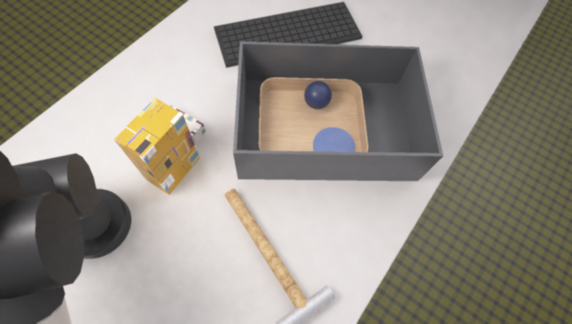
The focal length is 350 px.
What's the range from the camera to pixel [5, 160] (cm)?
Depth: 35.3cm.
Who is nearer to the camera, pixel [17, 169] or the tray located at [304, 121]?
Pretty sure it's pixel [17, 169].
how far apart the coaster located at [333, 140] and the ball located at [318, 95]
(in cm)
Around 10.3cm.
